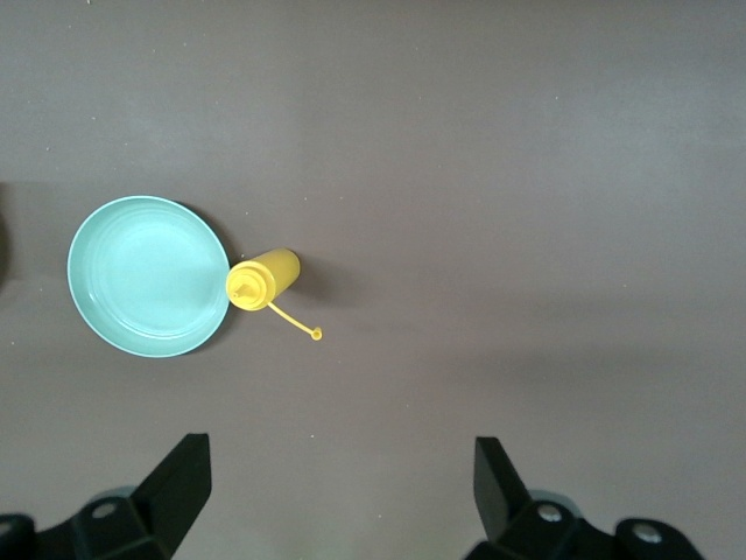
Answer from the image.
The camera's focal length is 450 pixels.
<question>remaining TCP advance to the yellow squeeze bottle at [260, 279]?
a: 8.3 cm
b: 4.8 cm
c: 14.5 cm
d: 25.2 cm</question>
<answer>d</answer>
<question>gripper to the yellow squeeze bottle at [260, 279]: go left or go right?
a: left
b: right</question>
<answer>a</answer>
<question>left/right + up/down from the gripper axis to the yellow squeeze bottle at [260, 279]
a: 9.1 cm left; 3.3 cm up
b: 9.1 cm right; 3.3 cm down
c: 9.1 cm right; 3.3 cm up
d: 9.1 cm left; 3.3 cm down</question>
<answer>a</answer>
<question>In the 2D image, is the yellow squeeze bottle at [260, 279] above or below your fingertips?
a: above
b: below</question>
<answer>a</answer>
